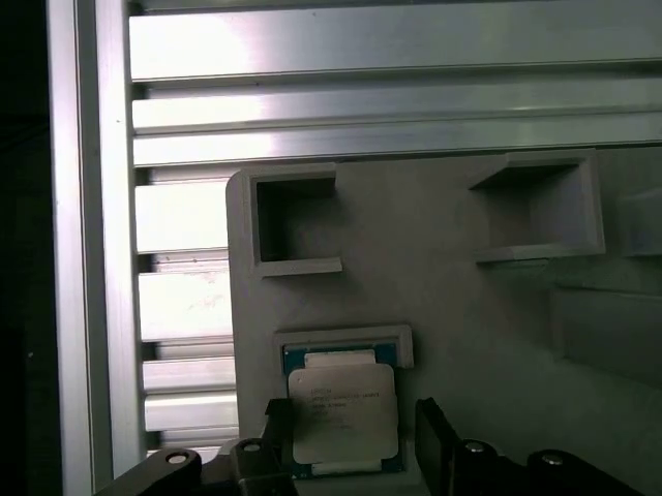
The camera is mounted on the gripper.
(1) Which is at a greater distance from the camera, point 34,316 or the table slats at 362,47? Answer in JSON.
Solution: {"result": "point 34,316"}
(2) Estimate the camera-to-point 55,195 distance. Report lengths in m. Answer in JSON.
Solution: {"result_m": 0.18}
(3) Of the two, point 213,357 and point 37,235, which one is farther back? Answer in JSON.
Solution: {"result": "point 37,235"}
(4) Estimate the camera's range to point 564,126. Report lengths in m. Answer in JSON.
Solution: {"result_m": 0.19}
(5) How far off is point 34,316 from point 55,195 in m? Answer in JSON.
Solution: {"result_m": 1.03}
